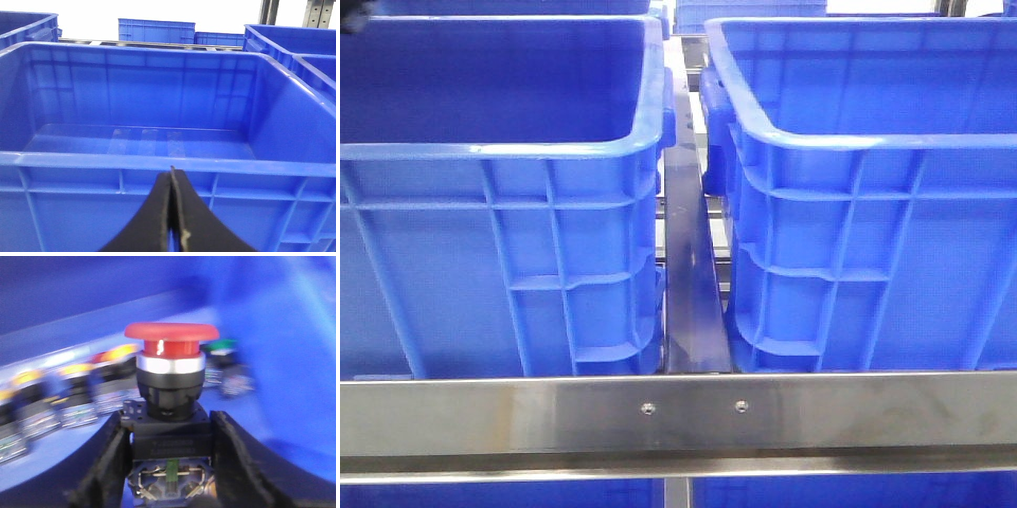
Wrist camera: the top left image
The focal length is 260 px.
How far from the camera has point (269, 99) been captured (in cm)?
36.9

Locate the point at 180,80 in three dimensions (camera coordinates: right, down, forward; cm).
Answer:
(1.7, -6.5, 42.5)

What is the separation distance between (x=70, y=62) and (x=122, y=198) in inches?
11.59

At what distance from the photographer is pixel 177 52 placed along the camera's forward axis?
15.89 inches

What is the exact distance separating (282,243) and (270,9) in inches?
45.99

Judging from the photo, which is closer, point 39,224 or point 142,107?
point 39,224

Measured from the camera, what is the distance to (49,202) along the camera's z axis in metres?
0.183

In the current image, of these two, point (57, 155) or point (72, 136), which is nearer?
point (57, 155)

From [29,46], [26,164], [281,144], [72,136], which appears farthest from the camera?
[72,136]

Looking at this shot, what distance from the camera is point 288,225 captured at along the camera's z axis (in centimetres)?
19.5

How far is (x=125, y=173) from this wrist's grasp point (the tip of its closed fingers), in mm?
62

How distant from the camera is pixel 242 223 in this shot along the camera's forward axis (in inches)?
7.74

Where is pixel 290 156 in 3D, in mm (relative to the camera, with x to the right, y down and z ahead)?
(143, 42, 308)

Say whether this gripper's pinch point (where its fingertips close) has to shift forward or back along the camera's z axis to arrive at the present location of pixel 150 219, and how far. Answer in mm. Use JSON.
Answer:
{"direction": "back", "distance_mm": 41}

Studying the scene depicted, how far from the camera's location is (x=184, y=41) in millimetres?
1020

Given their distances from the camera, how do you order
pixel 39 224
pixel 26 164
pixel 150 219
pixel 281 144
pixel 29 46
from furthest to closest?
pixel 29 46 → pixel 281 144 → pixel 39 224 → pixel 26 164 → pixel 150 219

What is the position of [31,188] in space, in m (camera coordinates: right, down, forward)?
(-0.093, 0.045, 0.174)

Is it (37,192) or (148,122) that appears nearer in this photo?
(37,192)

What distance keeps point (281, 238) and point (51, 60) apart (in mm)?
387

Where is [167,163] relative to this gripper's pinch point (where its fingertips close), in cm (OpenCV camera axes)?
(-0.2, -0.4, 5.1)

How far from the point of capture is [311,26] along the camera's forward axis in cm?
89.9

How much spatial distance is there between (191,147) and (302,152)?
17.7cm

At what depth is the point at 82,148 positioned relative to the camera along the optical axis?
0.406 metres

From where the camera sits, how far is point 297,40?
2.087 feet

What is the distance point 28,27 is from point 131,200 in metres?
0.442

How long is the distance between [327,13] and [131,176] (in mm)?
986

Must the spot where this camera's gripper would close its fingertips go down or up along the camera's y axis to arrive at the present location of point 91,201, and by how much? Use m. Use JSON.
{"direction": "down", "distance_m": 0.026}
